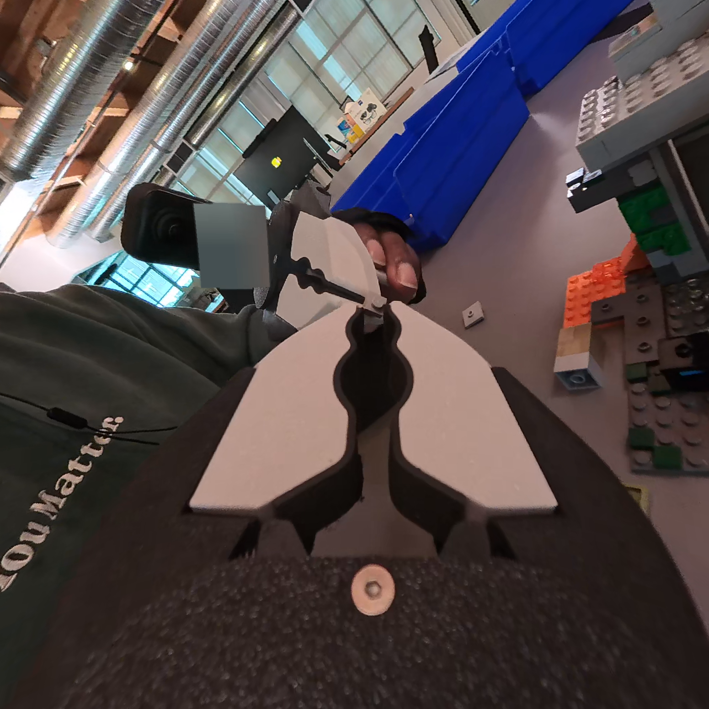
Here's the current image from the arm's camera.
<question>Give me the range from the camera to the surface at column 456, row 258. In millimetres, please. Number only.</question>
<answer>372</answer>
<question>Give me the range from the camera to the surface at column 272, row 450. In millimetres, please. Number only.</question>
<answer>76</answer>
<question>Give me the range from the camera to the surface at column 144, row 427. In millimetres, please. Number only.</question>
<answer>306</answer>
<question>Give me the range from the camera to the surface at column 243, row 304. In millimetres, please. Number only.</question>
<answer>1369</answer>
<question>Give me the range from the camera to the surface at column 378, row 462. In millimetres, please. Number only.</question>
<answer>262</answer>
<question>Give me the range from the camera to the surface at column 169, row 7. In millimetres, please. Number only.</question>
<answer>4010</answer>
